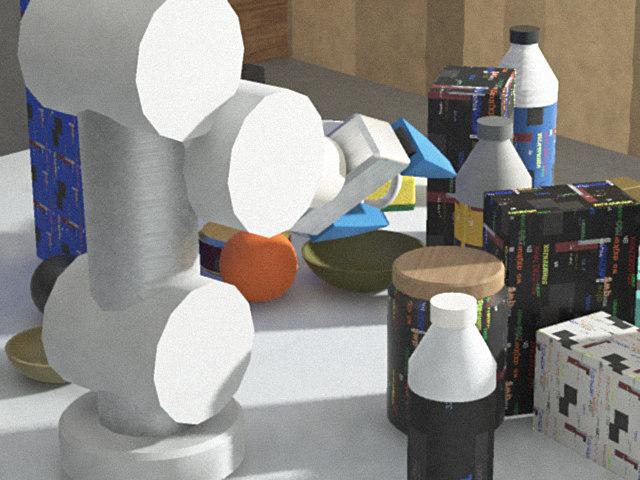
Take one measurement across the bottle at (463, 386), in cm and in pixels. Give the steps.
Physical size ≈ 5.7 cm
Endpoints: (408, 386), (495, 387)
Apparent size = sqrt((495 - 408)^2 + (387 - 386)^2) = 87 px
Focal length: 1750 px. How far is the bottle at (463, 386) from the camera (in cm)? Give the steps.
Depth = focal length * physical size / apparent size = 1750 * 5.7 / 87 = 114.7 cm
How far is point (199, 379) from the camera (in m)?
1.189
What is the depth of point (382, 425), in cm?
130.0
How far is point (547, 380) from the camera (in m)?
1.267
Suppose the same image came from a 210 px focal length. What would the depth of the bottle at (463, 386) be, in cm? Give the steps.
Depth = focal length * physical size / apparent size = 210 * 5.7 / 87 = 13.8 cm
